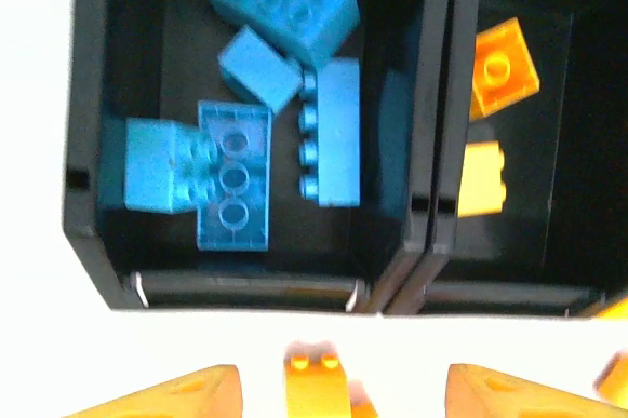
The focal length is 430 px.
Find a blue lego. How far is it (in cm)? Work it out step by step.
Location: (330, 117)
Opposite edges: (329, 63), (329, 205)
Size in pixels = 205 − 63 = 142 px
True size ≈ 6.3 cm
Depth = focal length × true size / size in pixels = 430 × 6.3 / 142 = 19.1 cm
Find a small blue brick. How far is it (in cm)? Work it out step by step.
Location: (255, 71)
Opposite edges: (226, 46), (290, 100)
Size in pixels = √((290 − 226)² + (100 − 46)²) = 84 px
True size ≈ 3.4 cm
Depth = focal length × true size / size in pixels = 430 × 3.4 / 84 = 17.4 cm
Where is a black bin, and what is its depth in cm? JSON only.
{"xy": [591, 225], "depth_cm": 22.2}
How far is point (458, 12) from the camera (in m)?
0.150
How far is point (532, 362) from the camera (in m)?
0.261
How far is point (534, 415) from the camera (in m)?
0.069
